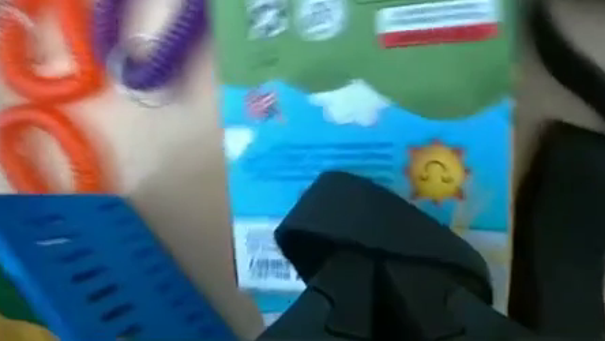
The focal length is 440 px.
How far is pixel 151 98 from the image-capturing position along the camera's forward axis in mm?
160

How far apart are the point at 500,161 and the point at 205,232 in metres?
0.107

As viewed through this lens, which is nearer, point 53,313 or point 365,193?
point 365,193

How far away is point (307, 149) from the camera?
0.345 ft

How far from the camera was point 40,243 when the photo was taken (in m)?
0.133

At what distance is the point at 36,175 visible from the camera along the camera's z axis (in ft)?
0.617

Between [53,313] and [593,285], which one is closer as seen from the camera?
[593,285]

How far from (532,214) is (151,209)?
129 millimetres

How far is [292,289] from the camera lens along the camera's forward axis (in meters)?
0.116

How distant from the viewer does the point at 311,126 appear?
104 millimetres

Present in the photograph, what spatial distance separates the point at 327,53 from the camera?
0.325ft

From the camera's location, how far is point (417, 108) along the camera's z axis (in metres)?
0.093

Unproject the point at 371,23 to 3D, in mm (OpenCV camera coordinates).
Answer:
(15, -31, 94)

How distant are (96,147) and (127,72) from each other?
1.47 inches

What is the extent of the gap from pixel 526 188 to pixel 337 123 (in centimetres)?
5.3

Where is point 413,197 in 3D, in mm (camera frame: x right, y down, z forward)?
(24, 6, 95)
